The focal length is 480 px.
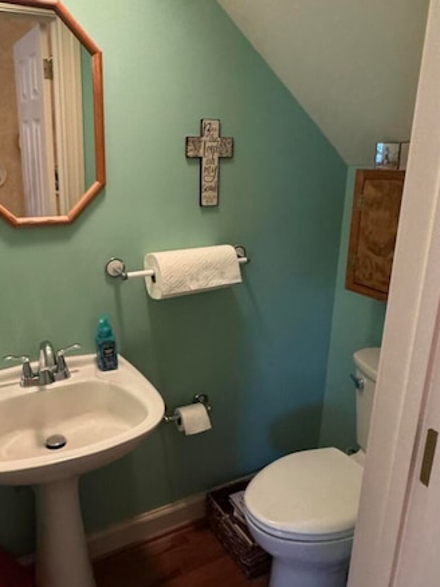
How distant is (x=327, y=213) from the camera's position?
1868mm

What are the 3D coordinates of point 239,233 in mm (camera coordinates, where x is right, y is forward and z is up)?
(61, 1696, 213)

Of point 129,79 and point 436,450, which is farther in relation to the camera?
point 129,79

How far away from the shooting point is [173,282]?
4.88 feet

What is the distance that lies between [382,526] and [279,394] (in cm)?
123

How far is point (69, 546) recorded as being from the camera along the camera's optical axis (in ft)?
4.48

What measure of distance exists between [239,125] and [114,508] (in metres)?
1.43

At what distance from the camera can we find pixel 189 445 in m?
1.86

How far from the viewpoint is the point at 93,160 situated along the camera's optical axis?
1357 mm

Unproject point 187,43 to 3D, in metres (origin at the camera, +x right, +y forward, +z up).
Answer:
(-0.10, 1.42, 0.75)

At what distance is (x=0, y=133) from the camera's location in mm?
1224

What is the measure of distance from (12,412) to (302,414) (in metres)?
1.25

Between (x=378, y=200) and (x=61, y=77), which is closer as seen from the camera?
(x=61, y=77)

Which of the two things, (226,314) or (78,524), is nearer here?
(78,524)

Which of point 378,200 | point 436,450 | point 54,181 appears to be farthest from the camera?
point 378,200

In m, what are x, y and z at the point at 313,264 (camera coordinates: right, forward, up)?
(0.36, 1.90, 0.12)

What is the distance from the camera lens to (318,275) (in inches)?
76.0

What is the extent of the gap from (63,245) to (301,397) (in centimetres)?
123

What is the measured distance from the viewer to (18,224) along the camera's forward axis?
4.21 ft

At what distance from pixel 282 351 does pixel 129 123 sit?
107cm

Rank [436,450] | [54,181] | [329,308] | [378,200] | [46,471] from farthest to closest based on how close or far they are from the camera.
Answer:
1. [329,308]
2. [378,200]
3. [54,181]
4. [46,471]
5. [436,450]

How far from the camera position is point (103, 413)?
4.76 feet

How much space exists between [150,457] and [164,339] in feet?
1.53
